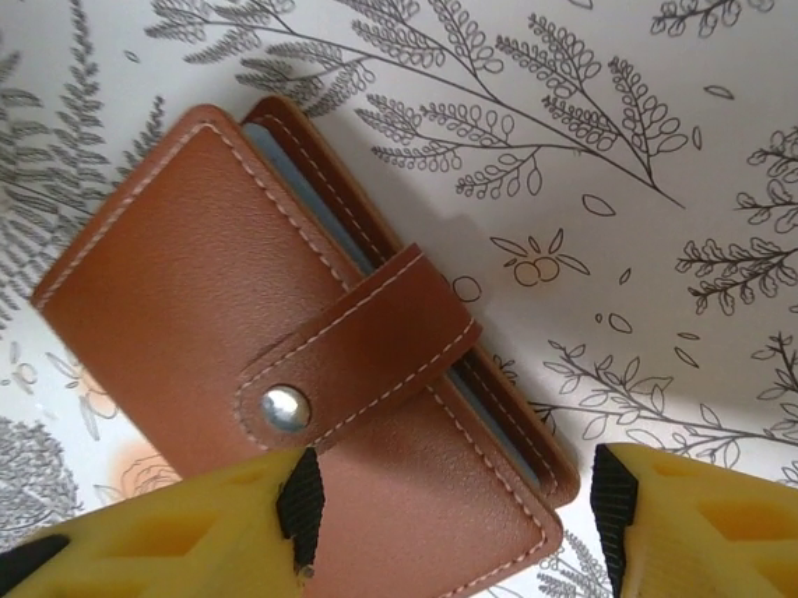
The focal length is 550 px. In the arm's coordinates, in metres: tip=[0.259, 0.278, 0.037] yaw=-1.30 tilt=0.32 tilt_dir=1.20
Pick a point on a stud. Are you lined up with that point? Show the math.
Stud: pixel (287, 408)
Going straight down, the gripper lands at: (467, 447)
Error right in the image ≈ -0.032 m
Error up in the image ≈ 0.007 m
Image right, in the arm's axes = (cos(yaw), sin(yaw)) = (cos(-1.30), sin(-1.30)) = (0.267, -0.964)
Image up, in the arm's axes = (-sin(yaw), cos(yaw)) = (0.964, 0.267)
Move = error right * image right + error up * image up = -0.032 * (0.267, -0.964) + 0.007 * (0.964, 0.267) = (-0.002, 0.033) m
Goal = tip + move = (0.259, 0.278) + (-0.002, 0.033) = (0.257, 0.311) m
Distance to move = sqrt((-0.002)^2 + 0.033^2) = 0.033 m
Lined up (within 0.02 m)? 0.033 >= 0.02, so no
